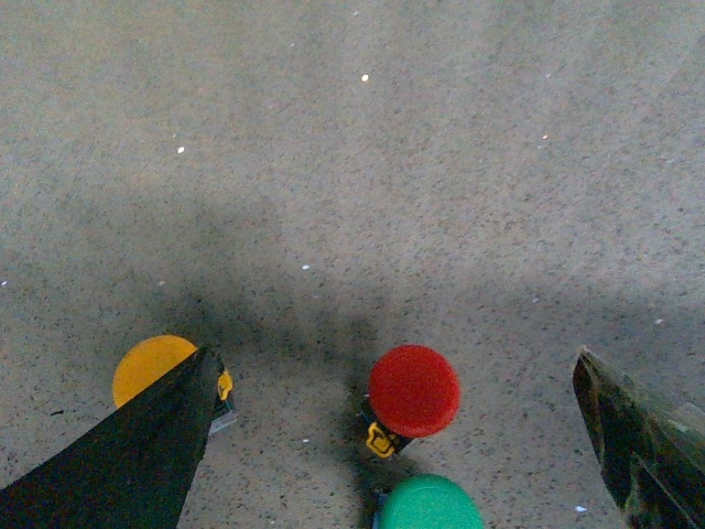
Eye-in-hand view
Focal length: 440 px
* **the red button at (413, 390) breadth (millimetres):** 36
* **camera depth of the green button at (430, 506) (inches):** 5.9
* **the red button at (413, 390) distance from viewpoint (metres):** 0.171
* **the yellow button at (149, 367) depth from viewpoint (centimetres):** 18.2
